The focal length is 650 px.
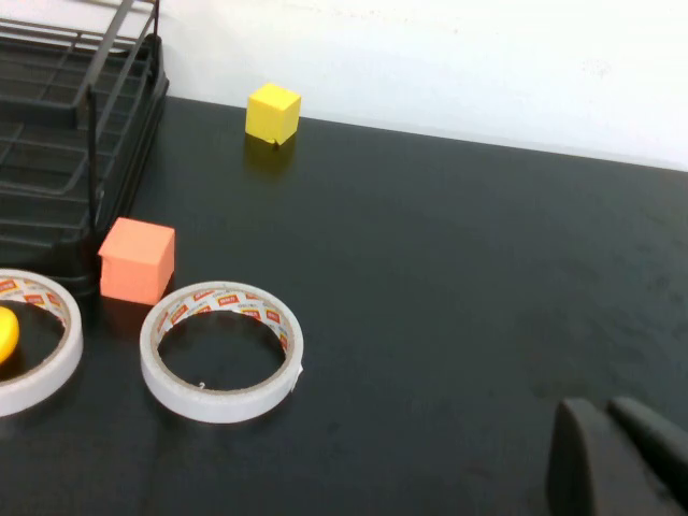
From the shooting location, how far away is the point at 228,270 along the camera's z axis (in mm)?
448

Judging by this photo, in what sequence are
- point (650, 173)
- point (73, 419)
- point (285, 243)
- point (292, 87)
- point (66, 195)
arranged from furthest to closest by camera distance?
point (650, 173)
point (292, 87)
point (285, 243)
point (66, 195)
point (73, 419)

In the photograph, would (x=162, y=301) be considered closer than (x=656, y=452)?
No

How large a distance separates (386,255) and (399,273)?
0.068ft

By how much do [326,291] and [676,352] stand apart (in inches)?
10.28

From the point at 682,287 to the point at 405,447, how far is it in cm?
31.2

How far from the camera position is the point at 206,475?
1.104 ft

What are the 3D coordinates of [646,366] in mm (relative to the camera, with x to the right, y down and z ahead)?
(214, 66, 463)

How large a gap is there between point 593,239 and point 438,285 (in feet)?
0.580

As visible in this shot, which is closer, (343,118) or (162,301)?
(162,301)

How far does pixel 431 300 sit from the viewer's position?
18.47 inches

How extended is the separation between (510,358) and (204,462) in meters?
0.214

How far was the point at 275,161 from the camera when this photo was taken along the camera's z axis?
0.557m

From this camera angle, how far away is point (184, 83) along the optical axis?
0.617 meters

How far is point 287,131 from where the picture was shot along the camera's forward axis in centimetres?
58.1

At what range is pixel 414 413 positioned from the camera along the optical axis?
391 mm

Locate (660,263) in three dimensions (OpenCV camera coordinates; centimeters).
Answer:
(27.2, -0.7, 56.3)

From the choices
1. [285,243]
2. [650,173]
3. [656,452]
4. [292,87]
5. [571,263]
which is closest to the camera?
[656,452]

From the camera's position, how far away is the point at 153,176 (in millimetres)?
507

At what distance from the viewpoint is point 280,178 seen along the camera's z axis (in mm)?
540

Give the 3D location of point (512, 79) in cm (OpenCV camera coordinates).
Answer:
(16.4, -18.7, 63.3)

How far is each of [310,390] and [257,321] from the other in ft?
0.195

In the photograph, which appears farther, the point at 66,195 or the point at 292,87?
the point at 292,87
